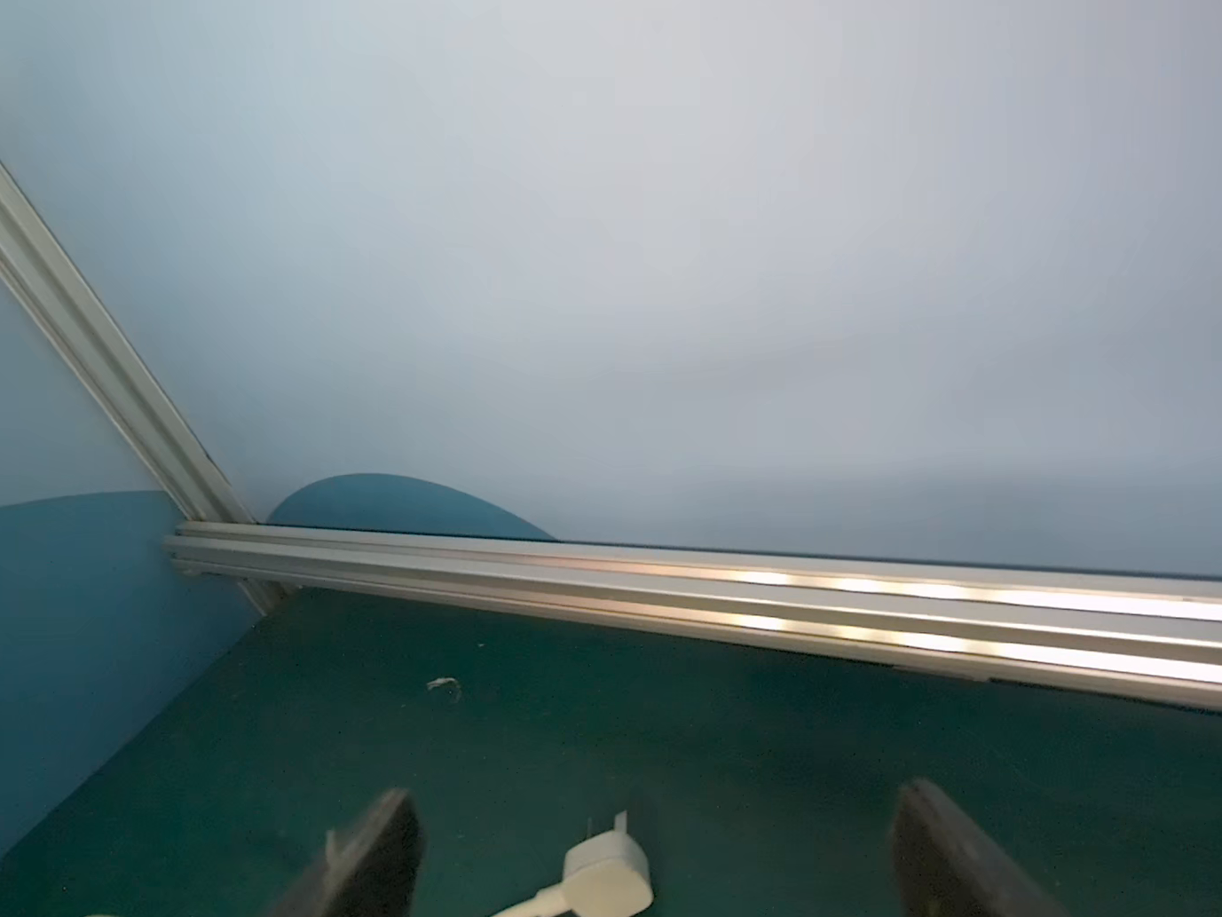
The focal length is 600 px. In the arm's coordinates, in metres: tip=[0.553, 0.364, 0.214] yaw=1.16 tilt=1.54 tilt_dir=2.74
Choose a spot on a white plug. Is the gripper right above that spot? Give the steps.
White plug: at (607, 884)
Going straight down, the gripper lands: below the picture
Gap right in the picture ≈ -0.065 m
Gap up in the picture ≈ 0.096 m
Picture right, in the arm's axes = (cos(yaw), sin(yaw)) = (cos(1.16), sin(1.16)) = (0.399, 0.917)
Picture up, in the arm's axes = (-sin(yaw), cos(yaw)) = (-0.917, 0.399)
Move = gap right · picture right + gap up · picture up = -0.065 · (0.399, 0.917) + 0.096 · (-0.917, 0.399) = (-0.114, -0.021) m
Goal = tip + move = (0.553, 0.364) + (-0.114, -0.021) = (0.439, 0.343) m
Distance to move = √((-0.114)² + (-0.021)²) = 0.116 m
Lined up (within 0.02 m)? 0.116 ≥ 0.02, so no
